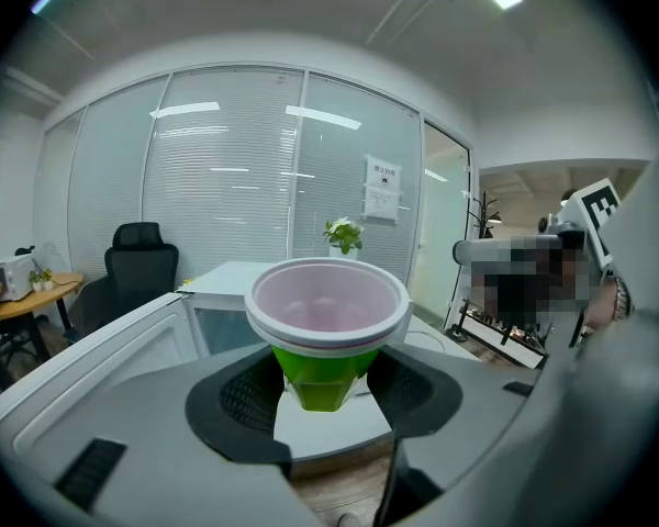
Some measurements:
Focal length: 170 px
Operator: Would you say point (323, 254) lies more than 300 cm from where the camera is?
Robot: no
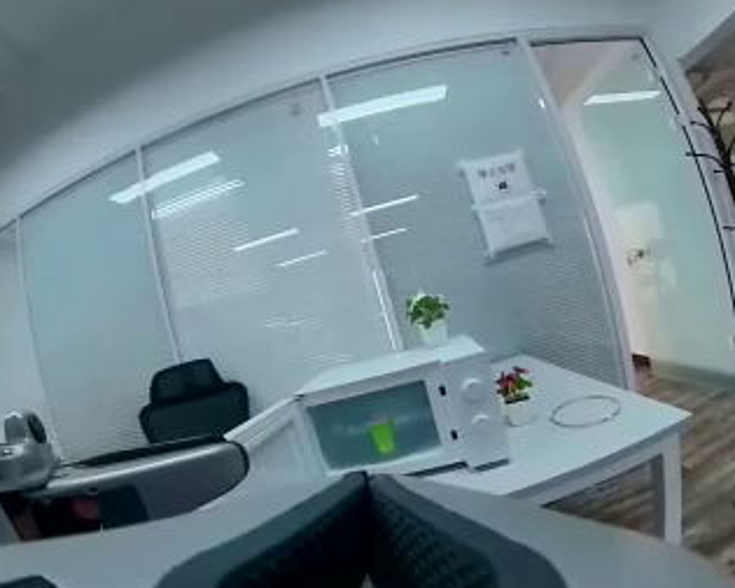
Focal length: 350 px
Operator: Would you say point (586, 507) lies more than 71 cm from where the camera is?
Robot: yes
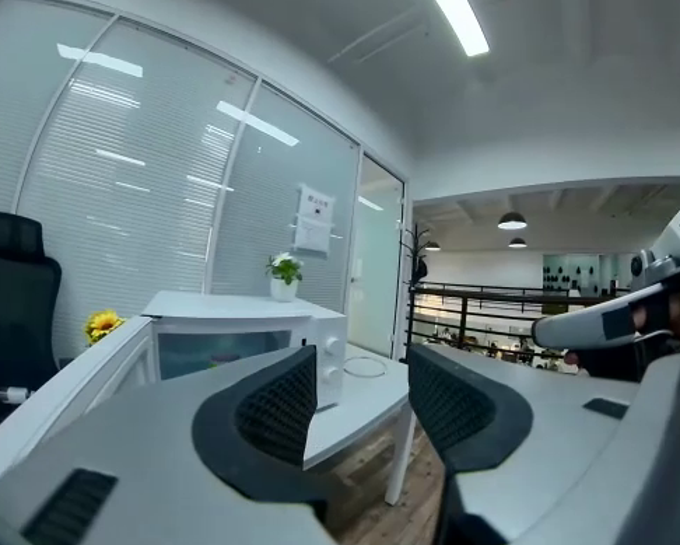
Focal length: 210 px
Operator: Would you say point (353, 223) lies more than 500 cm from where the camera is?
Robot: no
